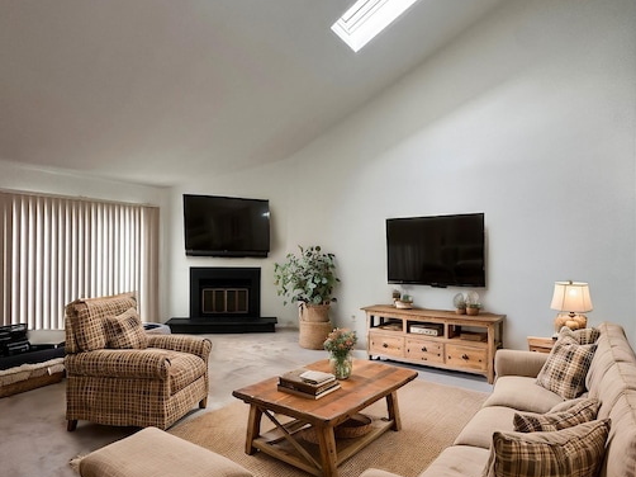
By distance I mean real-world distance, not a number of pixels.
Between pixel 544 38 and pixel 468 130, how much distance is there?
1.10 m

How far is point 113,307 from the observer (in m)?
3.11

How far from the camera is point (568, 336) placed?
2.67m

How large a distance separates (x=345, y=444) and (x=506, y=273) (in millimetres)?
2780

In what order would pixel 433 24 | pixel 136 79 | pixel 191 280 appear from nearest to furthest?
pixel 136 79, pixel 433 24, pixel 191 280

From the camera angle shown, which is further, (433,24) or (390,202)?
(390,202)

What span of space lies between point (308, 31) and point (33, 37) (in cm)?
221

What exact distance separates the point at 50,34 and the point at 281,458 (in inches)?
125

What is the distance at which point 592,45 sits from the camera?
4.11 meters

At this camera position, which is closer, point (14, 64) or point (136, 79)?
point (14, 64)

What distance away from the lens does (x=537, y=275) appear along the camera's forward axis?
4.27 meters

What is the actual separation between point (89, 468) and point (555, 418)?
5.95 feet

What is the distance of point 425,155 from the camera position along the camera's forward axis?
197 inches

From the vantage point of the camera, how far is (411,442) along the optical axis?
8.94ft

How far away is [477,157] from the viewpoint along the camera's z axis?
4.65m

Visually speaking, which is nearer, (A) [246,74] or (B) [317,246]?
(A) [246,74]

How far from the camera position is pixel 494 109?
15.0 ft

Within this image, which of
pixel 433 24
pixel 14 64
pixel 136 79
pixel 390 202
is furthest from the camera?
pixel 390 202

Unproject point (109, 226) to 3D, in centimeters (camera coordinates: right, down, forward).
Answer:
(-297, -17, 555)

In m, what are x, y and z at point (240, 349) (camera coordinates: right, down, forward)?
(-1.01, 1.43, 5.08)

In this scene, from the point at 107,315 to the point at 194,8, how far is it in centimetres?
241

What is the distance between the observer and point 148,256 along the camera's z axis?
6131mm

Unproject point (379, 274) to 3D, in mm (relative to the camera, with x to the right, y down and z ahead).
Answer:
(800, 483, 5353)
